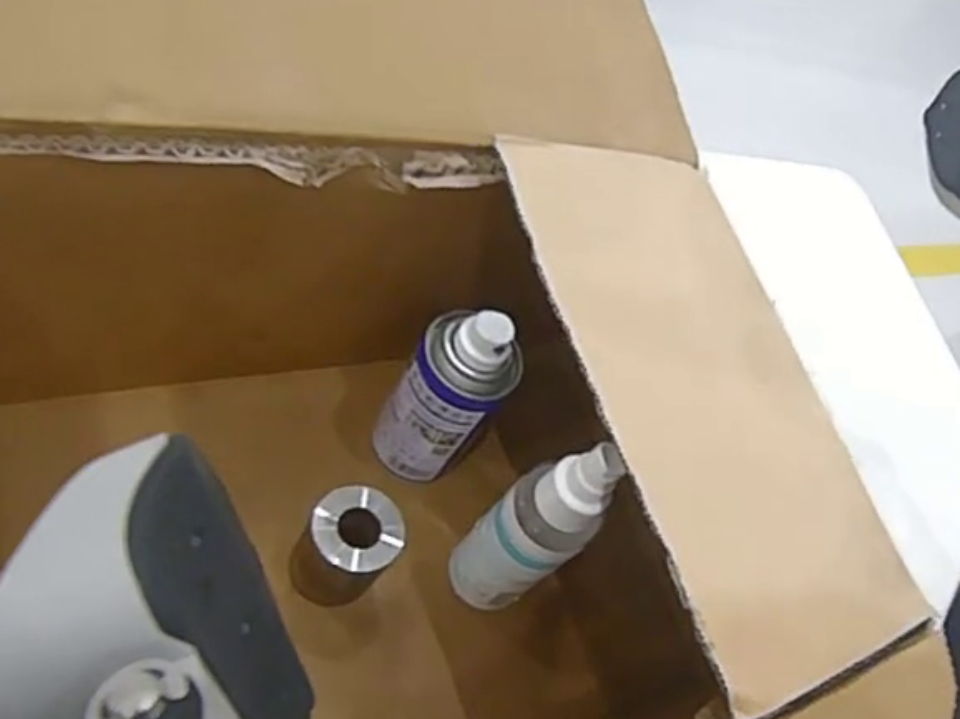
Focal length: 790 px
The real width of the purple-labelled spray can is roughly 4.1 centimetres.
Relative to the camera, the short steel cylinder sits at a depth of 32.3 centimetres.
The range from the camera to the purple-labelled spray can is 33.6 centimetres.
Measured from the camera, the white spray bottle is 32.9 centimetres away.
